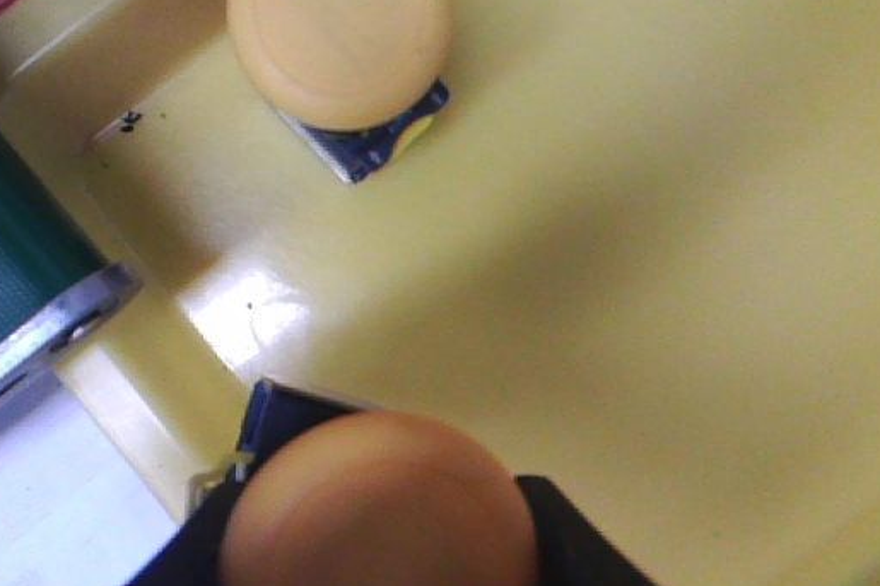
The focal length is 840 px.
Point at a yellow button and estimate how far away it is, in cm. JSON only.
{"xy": [340, 19], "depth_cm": 14.2}
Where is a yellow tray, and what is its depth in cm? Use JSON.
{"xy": [645, 265], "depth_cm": 22.4}
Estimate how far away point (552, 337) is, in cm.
22.4
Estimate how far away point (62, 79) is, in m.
0.192
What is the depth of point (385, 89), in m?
0.143
